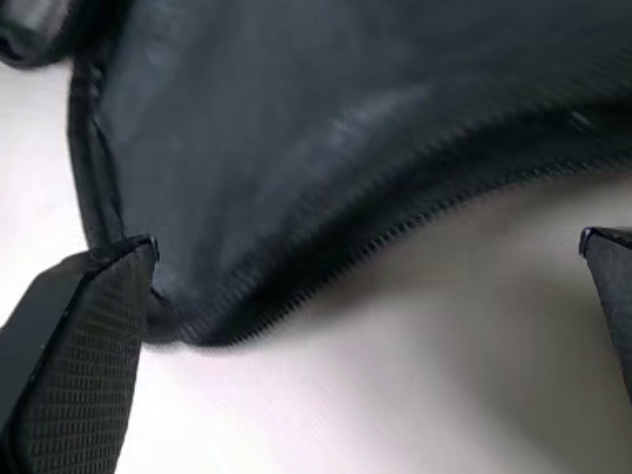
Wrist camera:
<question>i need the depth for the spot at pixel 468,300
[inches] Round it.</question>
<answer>5 inches</answer>
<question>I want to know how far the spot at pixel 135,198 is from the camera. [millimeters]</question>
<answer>179 millimeters</answer>
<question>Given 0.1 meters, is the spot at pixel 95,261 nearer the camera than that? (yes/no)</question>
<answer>yes</answer>
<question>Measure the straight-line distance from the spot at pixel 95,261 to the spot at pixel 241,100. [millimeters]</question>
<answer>84 millimeters</answer>
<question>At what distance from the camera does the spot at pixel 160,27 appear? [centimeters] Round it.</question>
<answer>19 centimeters</answer>
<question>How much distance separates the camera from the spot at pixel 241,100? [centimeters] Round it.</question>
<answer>16 centimeters</answer>
